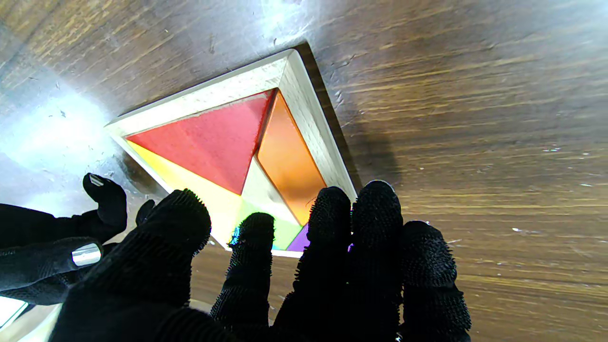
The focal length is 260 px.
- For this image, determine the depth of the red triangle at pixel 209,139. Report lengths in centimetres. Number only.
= 15.7
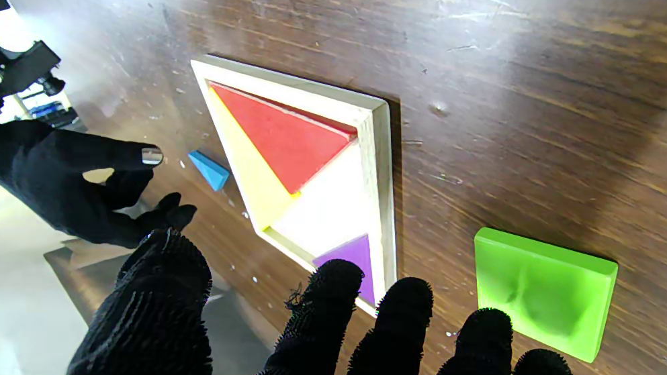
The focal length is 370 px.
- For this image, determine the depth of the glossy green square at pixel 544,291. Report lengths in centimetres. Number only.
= 13.9
